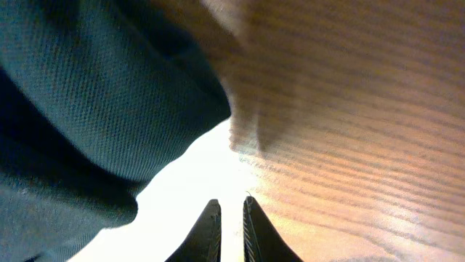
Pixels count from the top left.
Input: How far do I need to slide sideways to line up with the fabric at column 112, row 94?
(A) right: 1.5 inches
(B) left: 1.5 inches
Output: B
